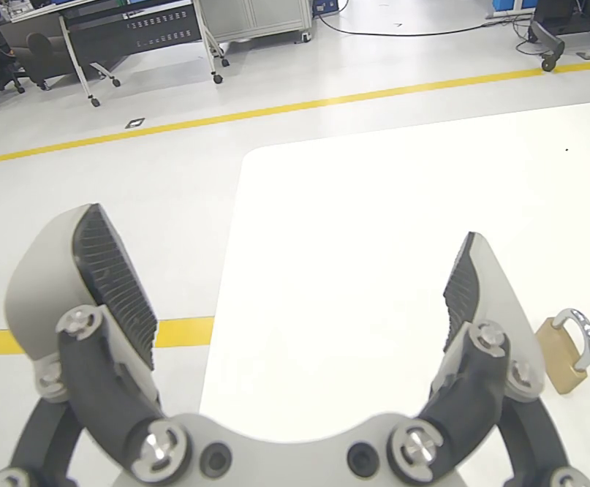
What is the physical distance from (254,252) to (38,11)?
121.02 inches

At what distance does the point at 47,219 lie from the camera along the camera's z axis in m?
1.803

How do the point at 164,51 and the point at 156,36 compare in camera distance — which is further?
the point at 164,51

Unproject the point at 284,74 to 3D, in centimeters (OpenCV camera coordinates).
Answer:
(-7.5, -123.0, 246.6)

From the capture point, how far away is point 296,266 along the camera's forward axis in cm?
36.8

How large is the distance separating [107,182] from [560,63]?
268.1 cm

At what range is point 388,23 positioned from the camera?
2.775 meters

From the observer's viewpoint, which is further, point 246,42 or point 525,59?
point 246,42

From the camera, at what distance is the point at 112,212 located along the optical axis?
1.735m

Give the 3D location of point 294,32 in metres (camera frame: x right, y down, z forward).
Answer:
(-0.007, -1.947, 3.076)

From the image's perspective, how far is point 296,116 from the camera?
2026 mm

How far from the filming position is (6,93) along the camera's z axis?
3.588 meters

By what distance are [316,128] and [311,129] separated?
0.095 ft

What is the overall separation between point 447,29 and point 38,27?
3.533m

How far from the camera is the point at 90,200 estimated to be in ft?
6.046

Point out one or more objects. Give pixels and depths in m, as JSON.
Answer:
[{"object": "padlock", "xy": [564, 355], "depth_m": 0.244}]

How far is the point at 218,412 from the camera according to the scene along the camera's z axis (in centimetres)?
29.1

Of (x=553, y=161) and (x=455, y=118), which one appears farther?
(x=455, y=118)
